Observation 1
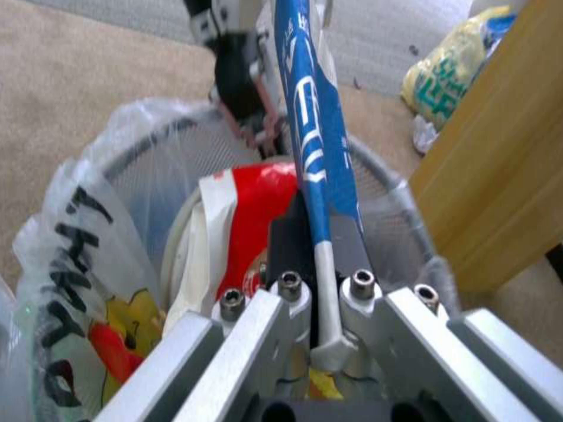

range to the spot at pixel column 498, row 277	734 millimetres
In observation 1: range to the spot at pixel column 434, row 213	549 millimetres
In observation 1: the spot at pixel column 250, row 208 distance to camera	227 millimetres
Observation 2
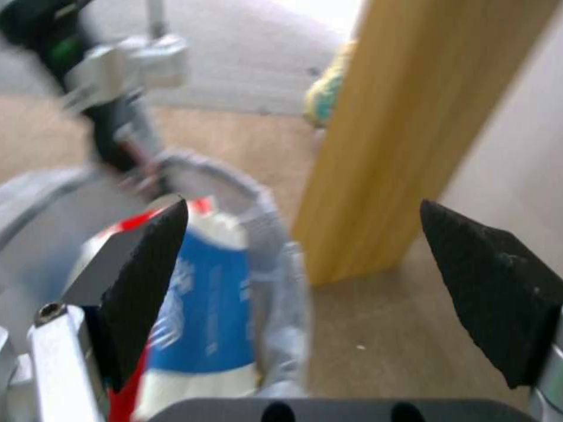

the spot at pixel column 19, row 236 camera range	218 millimetres
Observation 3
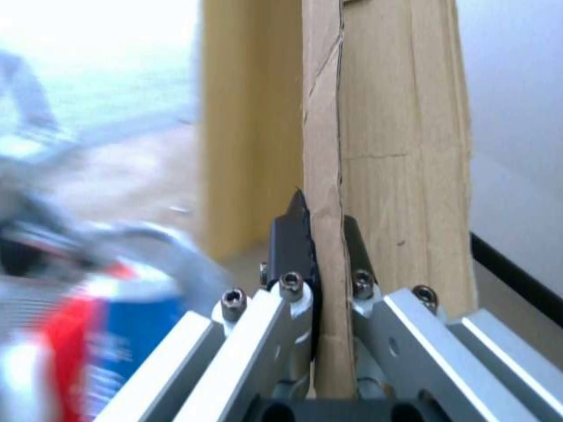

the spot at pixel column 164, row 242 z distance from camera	320 millimetres
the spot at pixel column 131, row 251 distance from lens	314 millimetres
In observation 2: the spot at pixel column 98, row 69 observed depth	224 millimetres
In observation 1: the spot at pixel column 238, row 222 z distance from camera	223 millimetres
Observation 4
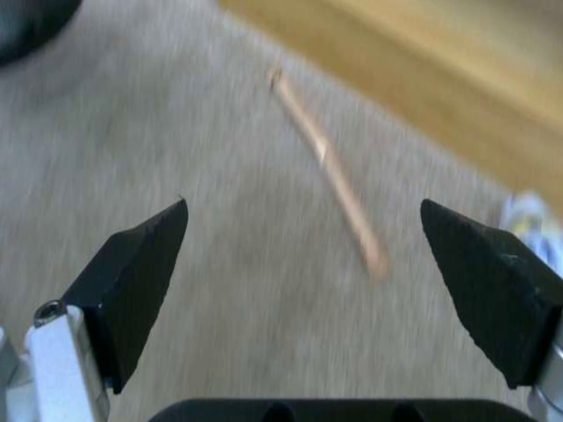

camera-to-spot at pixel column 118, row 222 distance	397 millimetres
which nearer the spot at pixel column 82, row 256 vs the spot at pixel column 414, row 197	the spot at pixel column 82, row 256
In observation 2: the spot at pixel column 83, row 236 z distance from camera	259 millimetres
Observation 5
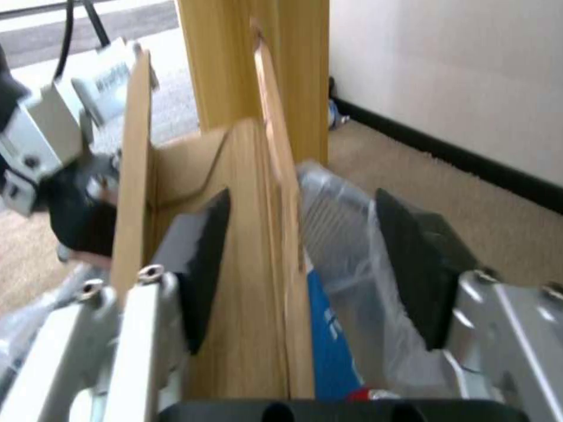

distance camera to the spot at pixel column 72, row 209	174 millimetres
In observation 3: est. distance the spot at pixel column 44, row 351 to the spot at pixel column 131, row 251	100 millimetres
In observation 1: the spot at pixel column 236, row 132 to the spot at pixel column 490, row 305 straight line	794 millimetres
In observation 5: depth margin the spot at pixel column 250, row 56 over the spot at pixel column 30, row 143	560 millimetres
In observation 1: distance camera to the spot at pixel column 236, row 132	245 millimetres
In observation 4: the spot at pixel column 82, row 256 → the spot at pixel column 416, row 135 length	511 millimetres
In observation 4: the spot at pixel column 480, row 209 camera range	452 millimetres
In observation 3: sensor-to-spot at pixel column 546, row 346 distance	608 millimetres
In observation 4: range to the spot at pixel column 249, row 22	519 millimetres
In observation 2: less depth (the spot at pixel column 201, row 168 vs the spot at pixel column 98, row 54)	the spot at pixel column 98, row 54
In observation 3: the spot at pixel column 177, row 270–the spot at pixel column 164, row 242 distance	27 millimetres
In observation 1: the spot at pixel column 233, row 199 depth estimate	219 millimetres
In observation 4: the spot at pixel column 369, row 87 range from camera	479 millimetres
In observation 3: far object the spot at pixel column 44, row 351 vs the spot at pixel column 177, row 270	the spot at pixel column 177, row 270
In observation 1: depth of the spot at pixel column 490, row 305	735 millimetres
